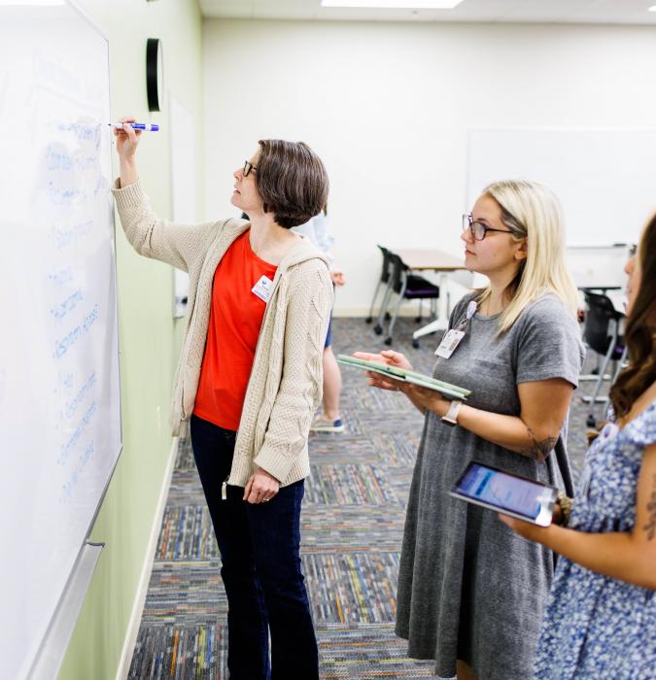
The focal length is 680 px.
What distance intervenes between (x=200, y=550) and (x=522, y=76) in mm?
5934

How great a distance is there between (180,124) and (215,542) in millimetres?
2370

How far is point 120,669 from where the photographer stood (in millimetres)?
1878

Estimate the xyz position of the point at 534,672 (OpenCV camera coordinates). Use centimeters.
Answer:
(35, 57, 116)

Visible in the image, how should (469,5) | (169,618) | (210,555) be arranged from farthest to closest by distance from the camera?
(469,5), (210,555), (169,618)

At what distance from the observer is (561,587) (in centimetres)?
112

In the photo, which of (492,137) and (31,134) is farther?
(492,137)

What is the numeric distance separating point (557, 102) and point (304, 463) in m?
6.41

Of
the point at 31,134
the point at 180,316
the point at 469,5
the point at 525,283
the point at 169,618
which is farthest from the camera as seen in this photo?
the point at 469,5

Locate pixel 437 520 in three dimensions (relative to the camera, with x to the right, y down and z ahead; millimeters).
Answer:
(256, 421, 1592)

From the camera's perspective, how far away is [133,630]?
211 centimetres

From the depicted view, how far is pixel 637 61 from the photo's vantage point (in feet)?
22.6

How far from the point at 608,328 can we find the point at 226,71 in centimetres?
435

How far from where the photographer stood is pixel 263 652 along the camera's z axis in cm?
180

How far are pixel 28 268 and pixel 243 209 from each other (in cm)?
72

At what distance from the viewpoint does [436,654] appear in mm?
1581

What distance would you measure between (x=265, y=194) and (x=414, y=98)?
18.9ft

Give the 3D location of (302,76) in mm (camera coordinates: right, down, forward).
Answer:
(-247, -2577, 6664)

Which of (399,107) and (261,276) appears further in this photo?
(399,107)

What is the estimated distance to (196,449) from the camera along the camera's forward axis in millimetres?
1678

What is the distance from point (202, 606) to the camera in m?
2.33

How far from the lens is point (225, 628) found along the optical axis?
222 centimetres

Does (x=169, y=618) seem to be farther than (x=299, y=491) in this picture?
Yes
